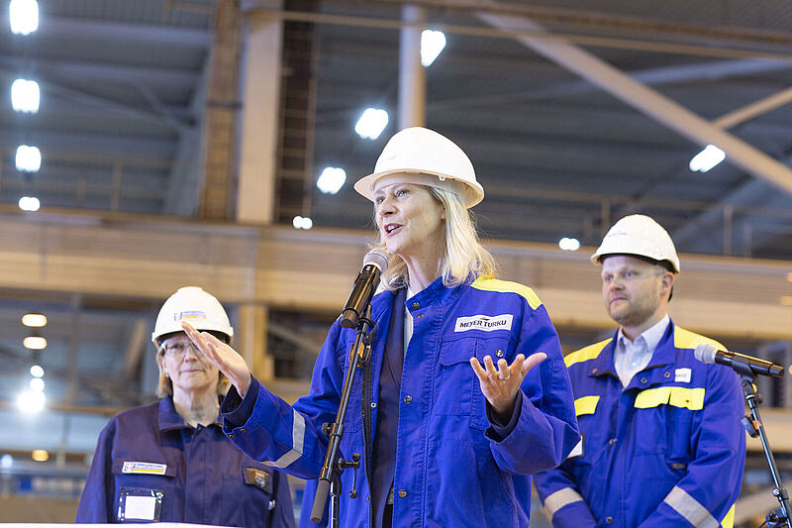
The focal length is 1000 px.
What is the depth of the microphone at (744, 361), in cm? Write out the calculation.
Edges: (694, 350), (782, 376)
True span parallel to the image plane ≈ 28.3 cm
Apparent span = √((782 − 694)² + (376 − 350)²) = 92 px
Distance from the camera = focal length × true span ÷ apparent span = 1000 × 28.3 ÷ 92 = 307.6 cm
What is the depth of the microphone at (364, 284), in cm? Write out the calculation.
Edges: (380, 250), (345, 327)
True span parallel to the image plane ≈ 22.4 cm
Apparent span = √((380 − 345)² + (327 − 250)²) = 85 px
Distance from the camera = focal length × true span ÷ apparent span = 1000 × 22.4 ÷ 85 = 263.5 cm
